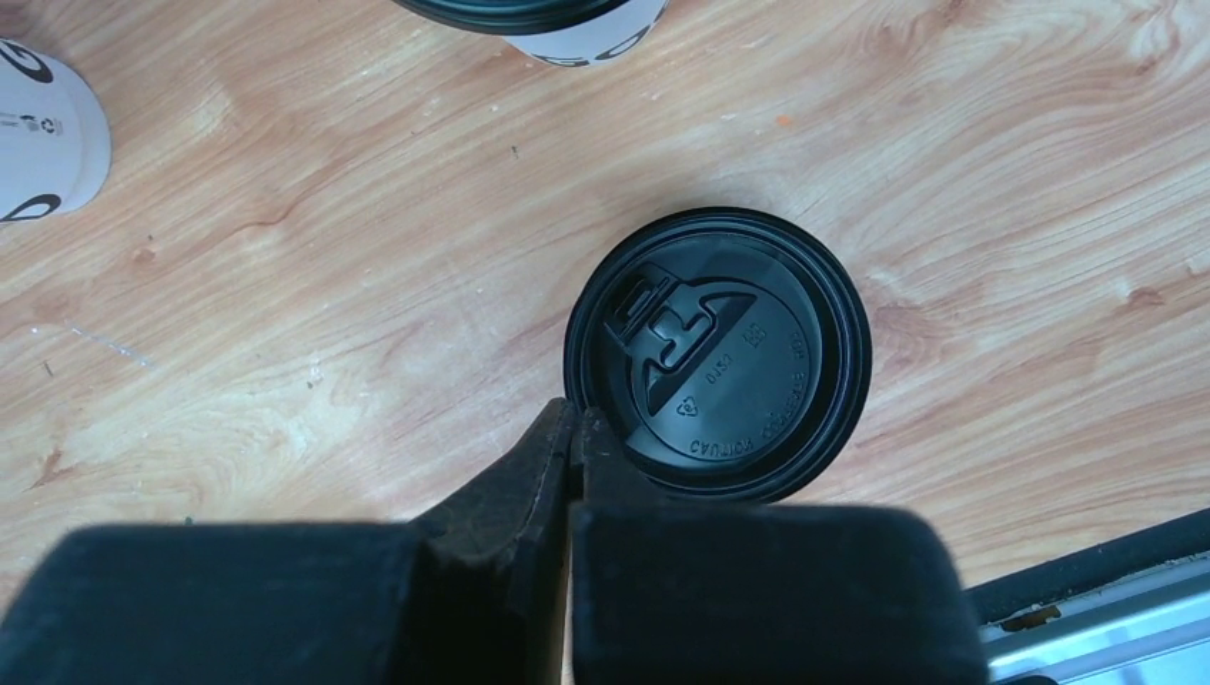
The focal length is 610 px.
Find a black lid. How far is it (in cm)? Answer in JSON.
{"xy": [717, 348], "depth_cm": 19.2}
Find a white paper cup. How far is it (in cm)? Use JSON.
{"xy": [565, 27], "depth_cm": 11.7}
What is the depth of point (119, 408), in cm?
26.2
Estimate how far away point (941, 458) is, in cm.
23.0
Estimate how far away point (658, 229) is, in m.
0.191
